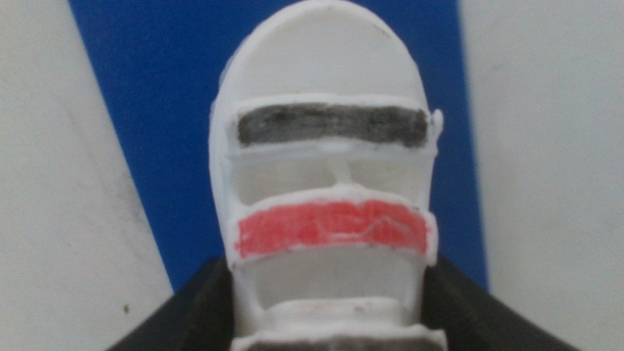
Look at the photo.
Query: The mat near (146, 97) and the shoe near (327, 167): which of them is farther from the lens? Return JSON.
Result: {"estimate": "mat"}
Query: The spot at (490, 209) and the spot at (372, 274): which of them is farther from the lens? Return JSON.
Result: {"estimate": "spot at (490, 209)"}
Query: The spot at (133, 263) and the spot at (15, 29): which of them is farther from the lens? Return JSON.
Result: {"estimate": "spot at (133, 263)"}
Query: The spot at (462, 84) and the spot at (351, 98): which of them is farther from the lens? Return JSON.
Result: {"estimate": "spot at (462, 84)"}
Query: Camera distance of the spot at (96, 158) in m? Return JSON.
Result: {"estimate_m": 0.129}
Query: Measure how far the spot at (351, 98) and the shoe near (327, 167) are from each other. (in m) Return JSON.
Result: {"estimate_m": 0.015}
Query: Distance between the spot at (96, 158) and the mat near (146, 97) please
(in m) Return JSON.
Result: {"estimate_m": 0.024}
